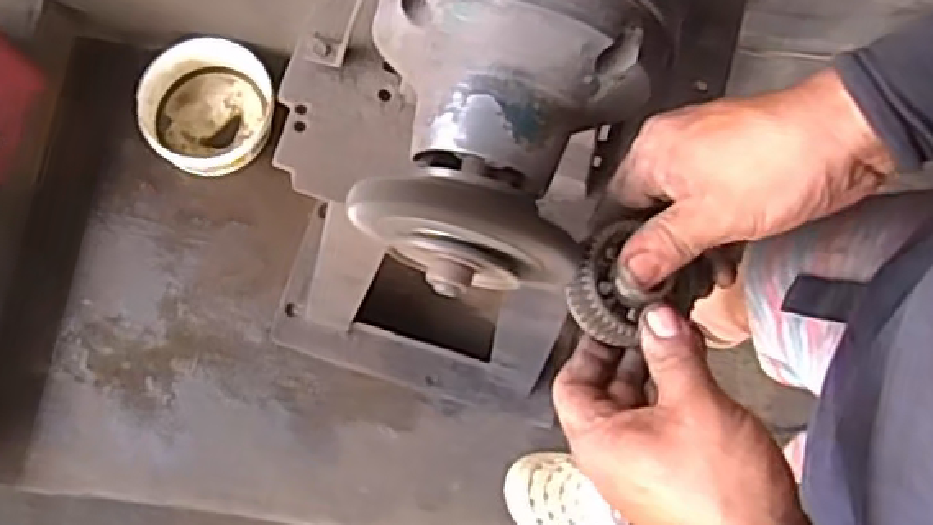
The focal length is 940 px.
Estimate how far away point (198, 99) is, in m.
1.419
